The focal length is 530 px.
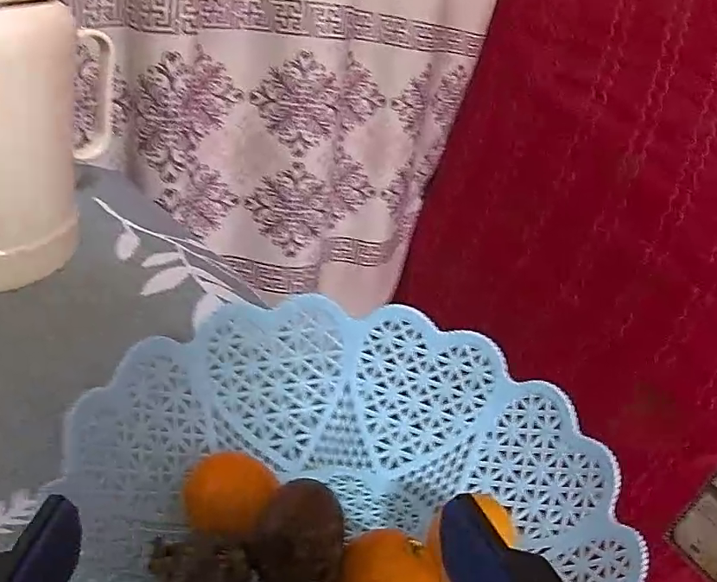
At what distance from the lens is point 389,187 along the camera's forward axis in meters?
0.91

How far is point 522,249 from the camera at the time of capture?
0.95 metres

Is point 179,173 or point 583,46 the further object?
point 583,46

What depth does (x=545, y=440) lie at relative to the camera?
21.9 centimetres

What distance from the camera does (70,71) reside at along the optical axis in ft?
0.91

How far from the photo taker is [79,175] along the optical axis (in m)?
0.44

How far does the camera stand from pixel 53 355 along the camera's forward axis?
0.25 meters

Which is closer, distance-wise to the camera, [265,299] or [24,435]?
[24,435]

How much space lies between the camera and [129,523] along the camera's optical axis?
0.17 meters

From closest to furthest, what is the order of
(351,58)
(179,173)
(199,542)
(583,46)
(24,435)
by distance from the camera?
(199,542) → (24,435) → (179,173) → (351,58) → (583,46)

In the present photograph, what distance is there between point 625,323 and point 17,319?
85.9 centimetres

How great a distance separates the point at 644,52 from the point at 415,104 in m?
0.43

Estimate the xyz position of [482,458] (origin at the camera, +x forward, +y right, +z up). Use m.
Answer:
(0.232, 0.059, -0.075)

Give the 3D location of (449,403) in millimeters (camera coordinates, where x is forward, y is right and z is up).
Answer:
(245, 44, -52)

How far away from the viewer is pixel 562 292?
90.2cm

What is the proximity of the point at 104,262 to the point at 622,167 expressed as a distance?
816 millimetres

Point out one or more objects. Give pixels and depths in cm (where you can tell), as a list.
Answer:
- light blue lattice basket (383, 384): 25.0 cm
- patterned curtain (262, 56): 65.7 cm
- red quilted cushion (694, 142)

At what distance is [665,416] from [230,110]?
818 millimetres
